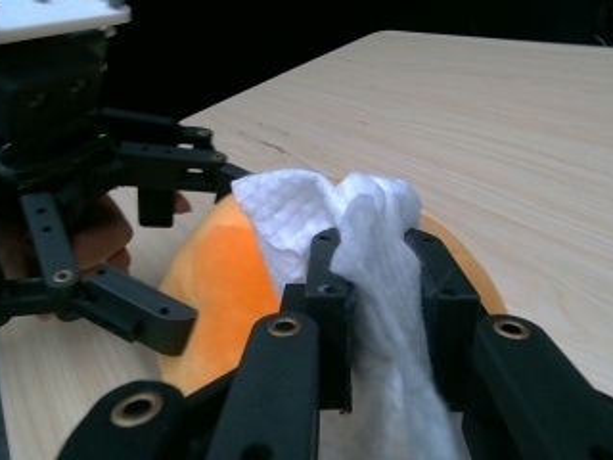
Depth reading at pixel (366, 236)? Estimated at 8.5 cm.
How far from the camera would you say pixel (326, 223) is? Roughly 10.7 cm from the viewpoint.
Depth-wise, how much farther is pixel (481, 114) than pixel (504, 351)? Roughly 31.4 cm farther from the camera.
